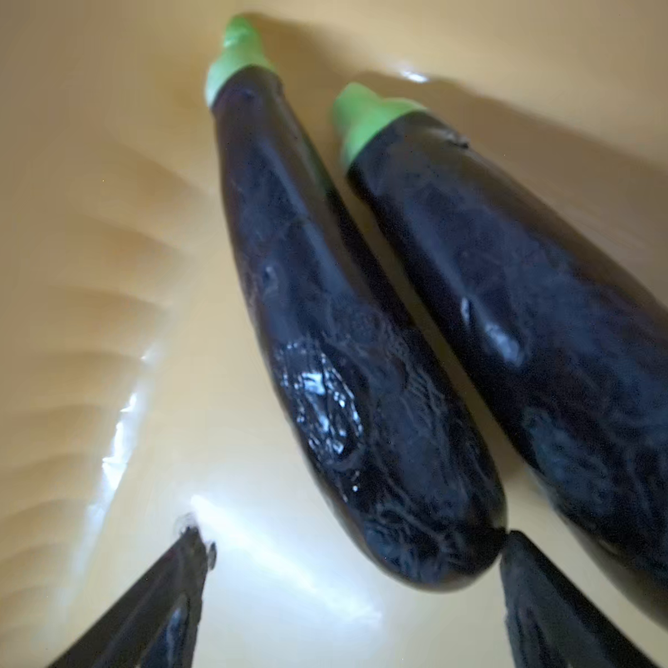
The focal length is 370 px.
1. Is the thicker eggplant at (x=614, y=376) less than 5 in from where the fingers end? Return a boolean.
true
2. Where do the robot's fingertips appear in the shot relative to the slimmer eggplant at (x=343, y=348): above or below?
below
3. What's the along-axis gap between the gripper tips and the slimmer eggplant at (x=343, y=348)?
about 0.3 in
